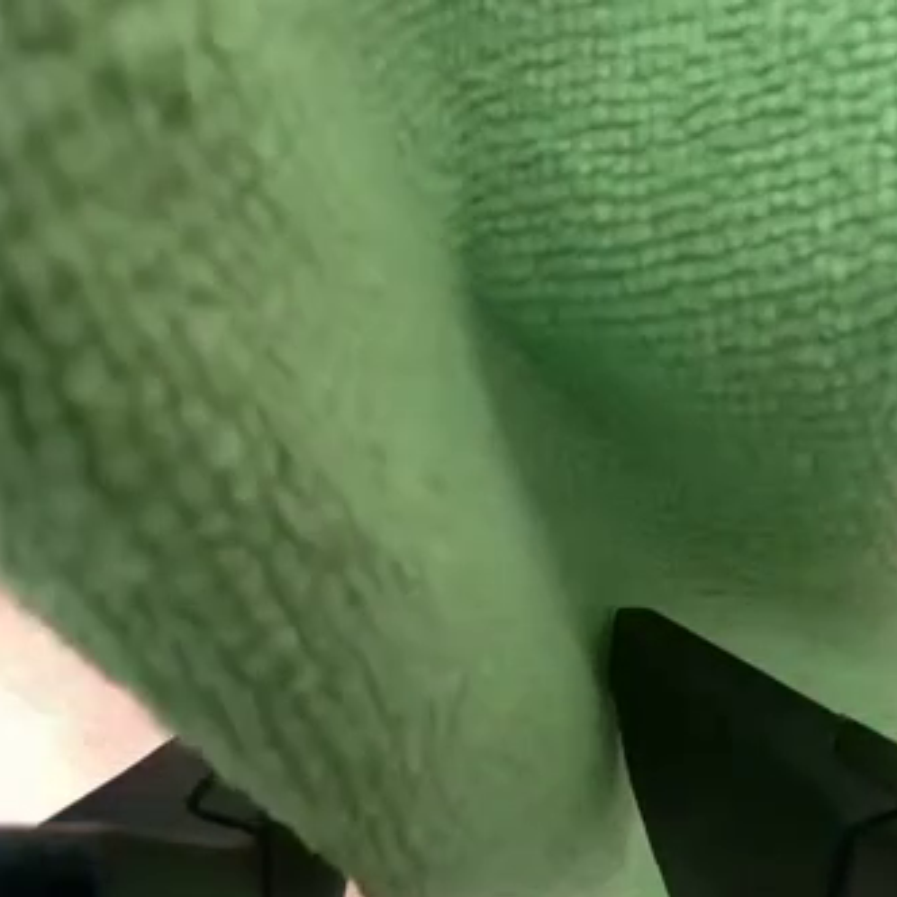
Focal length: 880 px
Range to the hanging green cloth near (x=457, y=487)? Answer: About 0.077 m
In the image from the wrist camera, what shift lines the gripper up on the hanging green cloth near (x=457, y=487)? Answer: Left 0.007 m, up 0.029 m
